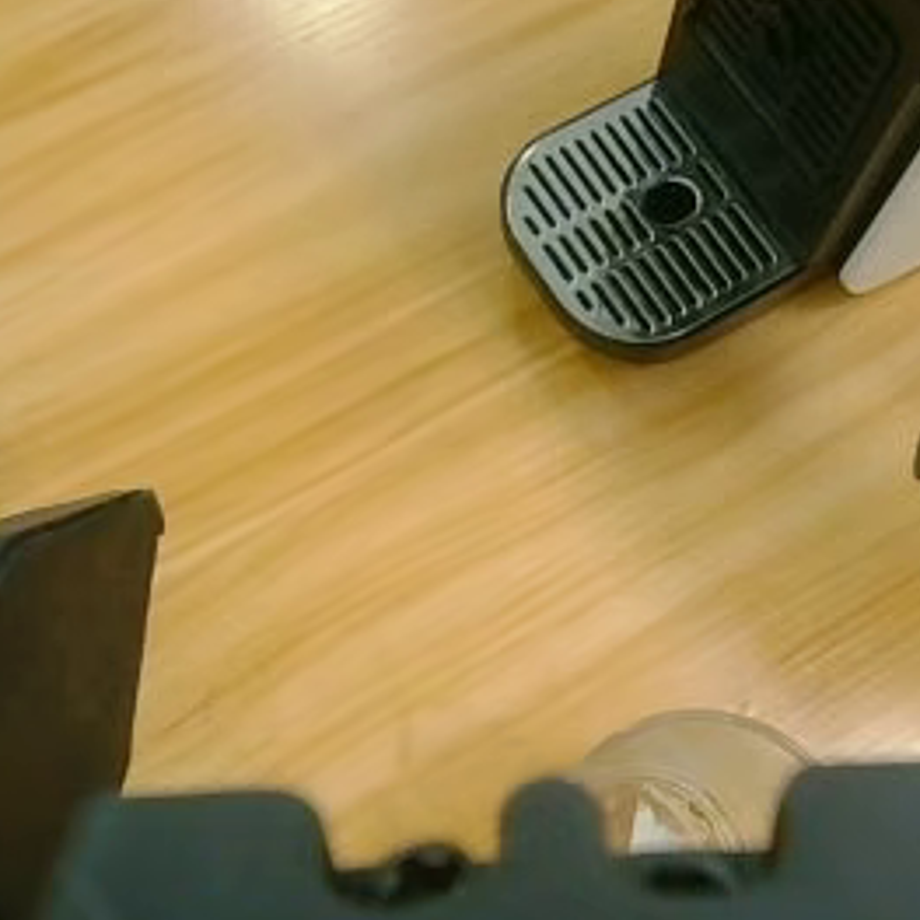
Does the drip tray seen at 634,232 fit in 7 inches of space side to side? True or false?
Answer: True.
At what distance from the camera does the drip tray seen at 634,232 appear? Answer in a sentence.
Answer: The estimated depth of the drip tray seen at 634,232 from the camera is 332 millimetres.
